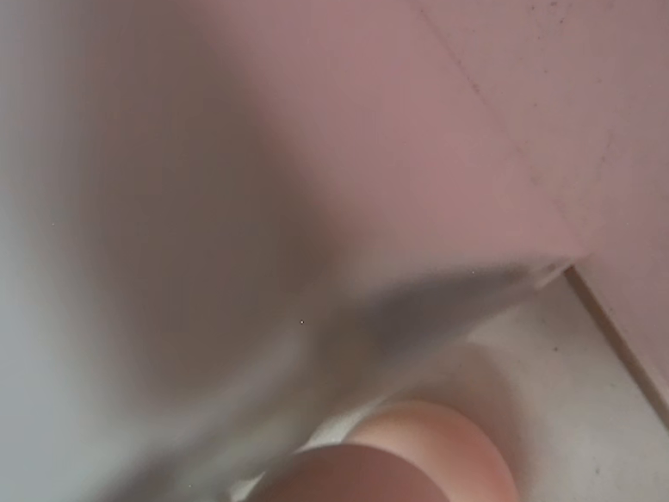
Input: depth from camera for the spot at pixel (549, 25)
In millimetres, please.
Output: It's roughly 149 millimetres from the lens.
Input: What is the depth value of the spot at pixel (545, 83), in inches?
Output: Maybe 5.9 inches.
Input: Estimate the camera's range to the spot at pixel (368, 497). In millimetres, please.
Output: About 80 millimetres.
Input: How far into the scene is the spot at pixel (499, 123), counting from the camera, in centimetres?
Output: The camera is 15.4 centimetres from the spot at pixel (499, 123).
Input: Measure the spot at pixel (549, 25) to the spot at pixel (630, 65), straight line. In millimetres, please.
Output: It's about 22 millimetres.
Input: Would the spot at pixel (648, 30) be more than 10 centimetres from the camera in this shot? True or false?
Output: true
